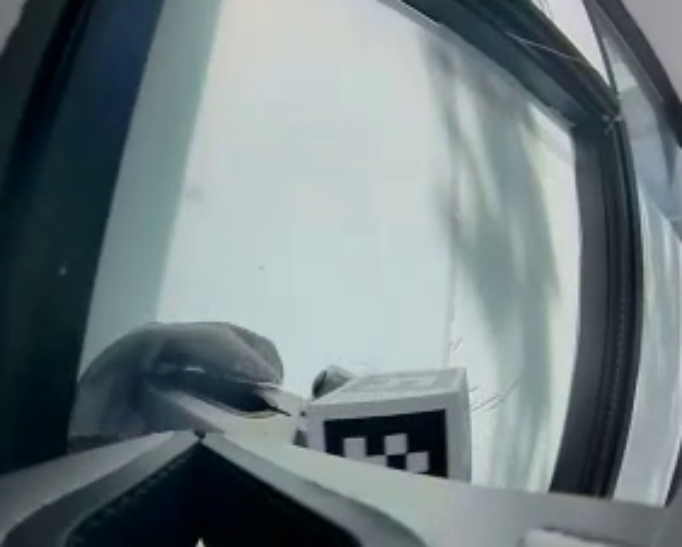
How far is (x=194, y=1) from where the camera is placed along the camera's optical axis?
1.011 ft

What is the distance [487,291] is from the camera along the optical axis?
20.93 inches

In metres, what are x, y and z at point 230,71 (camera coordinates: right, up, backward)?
(-0.097, 0.205, -0.328)

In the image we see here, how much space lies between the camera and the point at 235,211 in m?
0.32

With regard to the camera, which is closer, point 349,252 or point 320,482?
point 320,482

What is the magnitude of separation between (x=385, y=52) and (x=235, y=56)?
8.64 inches

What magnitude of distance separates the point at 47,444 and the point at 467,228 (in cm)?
51.5

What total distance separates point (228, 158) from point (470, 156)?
363 millimetres

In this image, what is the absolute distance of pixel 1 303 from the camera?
0.14 meters

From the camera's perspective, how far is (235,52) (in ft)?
1.09

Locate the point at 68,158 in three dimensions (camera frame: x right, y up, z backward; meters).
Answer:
(-0.156, 0.071, -0.168)

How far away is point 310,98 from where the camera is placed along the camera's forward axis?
383 mm

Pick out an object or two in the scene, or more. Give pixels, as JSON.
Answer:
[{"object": "glass", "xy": [359, 156]}, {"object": "cloth", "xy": [172, 366]}]

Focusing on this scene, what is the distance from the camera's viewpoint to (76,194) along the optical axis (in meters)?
0.17

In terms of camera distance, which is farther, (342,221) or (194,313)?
(342,221)

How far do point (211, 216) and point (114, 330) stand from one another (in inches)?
5.21

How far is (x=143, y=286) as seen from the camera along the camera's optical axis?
0.885 ft

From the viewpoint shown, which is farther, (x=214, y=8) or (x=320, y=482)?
(x=214, y=8)
